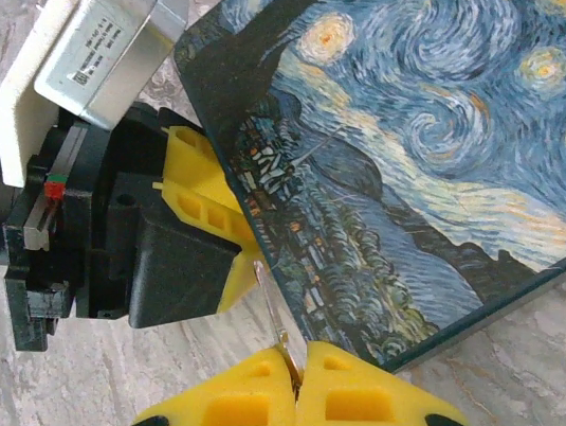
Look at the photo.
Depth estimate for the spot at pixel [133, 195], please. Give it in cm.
Maybe 13.9 cm.
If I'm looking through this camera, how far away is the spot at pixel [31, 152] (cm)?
Around 13.4 cm.
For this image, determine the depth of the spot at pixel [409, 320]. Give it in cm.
The depth is 12.5 cm.
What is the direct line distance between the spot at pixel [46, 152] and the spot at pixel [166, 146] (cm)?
It's about 4.6 cm.
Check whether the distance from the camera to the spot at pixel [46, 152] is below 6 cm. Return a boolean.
False
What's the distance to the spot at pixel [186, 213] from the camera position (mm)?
147 mm.
